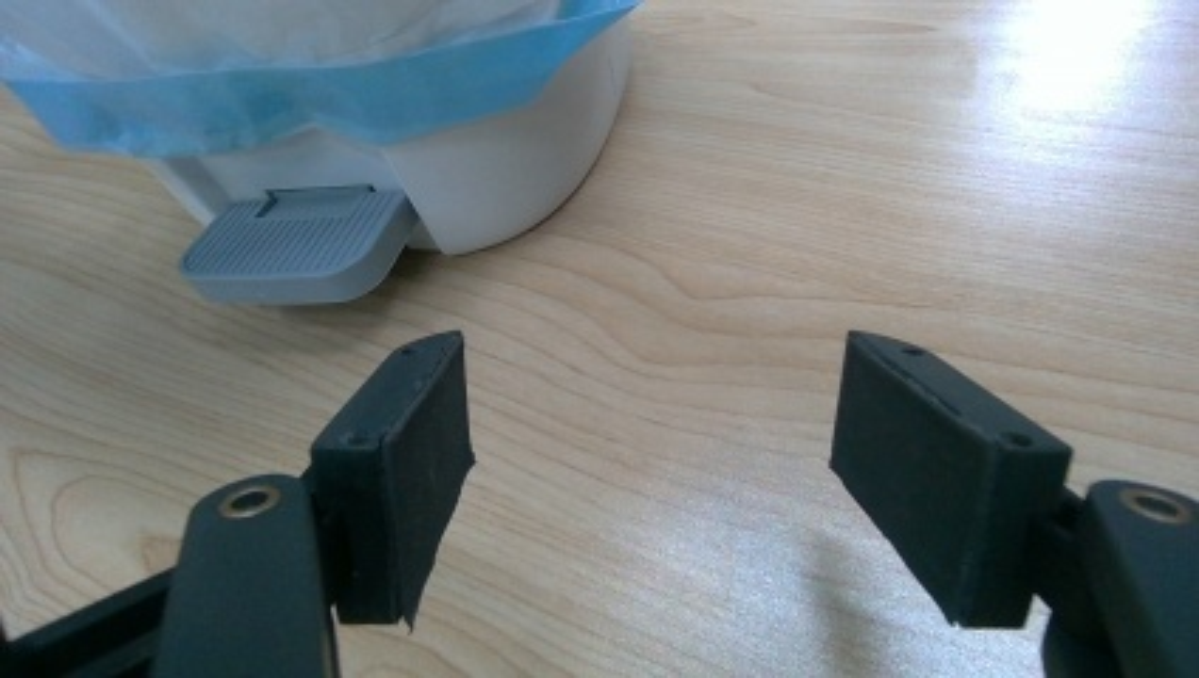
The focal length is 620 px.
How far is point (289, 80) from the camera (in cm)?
14.5
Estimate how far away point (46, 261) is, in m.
0.260
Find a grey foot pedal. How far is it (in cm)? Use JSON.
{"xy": [298, 247], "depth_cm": 17.6}
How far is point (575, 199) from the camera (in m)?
0.214
